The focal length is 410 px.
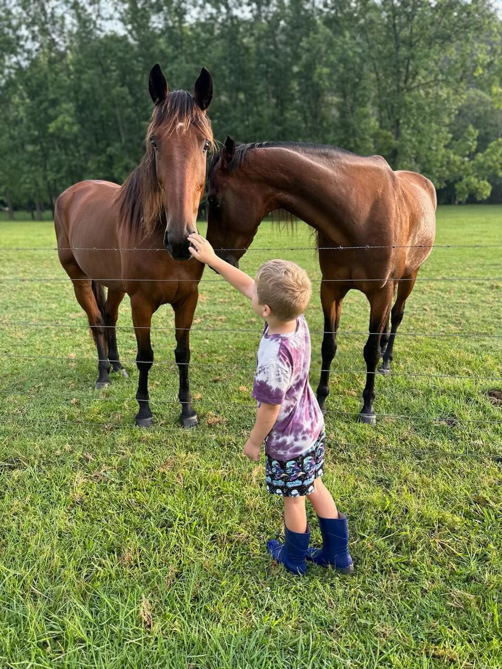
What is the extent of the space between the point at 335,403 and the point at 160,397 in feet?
5.50

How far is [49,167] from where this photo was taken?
33688mm

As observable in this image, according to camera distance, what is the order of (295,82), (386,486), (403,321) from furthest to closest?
(295,82) → (403,321) → (386,486)

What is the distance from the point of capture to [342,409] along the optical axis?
12.3ft

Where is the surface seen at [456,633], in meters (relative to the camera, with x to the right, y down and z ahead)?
(0.85, 1.25, 1.72)

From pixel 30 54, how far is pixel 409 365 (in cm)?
4216

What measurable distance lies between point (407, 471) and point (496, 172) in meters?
35.4

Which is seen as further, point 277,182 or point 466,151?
point 466,151

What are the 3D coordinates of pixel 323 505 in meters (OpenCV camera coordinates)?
(0.35, 0.83, 2.00)

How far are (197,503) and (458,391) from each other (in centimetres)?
271

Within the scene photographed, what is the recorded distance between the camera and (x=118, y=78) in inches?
1268

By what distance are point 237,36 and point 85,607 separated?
36395 millimetres

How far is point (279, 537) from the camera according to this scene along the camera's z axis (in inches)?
89.3

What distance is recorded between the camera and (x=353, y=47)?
88.1 feet

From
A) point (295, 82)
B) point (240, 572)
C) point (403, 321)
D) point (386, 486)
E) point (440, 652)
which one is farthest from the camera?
point (295, 82)

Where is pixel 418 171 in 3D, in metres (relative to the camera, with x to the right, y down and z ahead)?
(11.72, -11.47, 28.98)

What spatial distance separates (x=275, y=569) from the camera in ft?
6.77

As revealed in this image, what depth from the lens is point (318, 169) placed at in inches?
122

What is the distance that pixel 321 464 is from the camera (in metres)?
2.02

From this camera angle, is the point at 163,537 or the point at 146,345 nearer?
the point at 163,537

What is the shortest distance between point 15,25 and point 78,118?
27.1ft

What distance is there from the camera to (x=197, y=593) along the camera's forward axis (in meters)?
1.93

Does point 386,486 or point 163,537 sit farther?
point 386,486
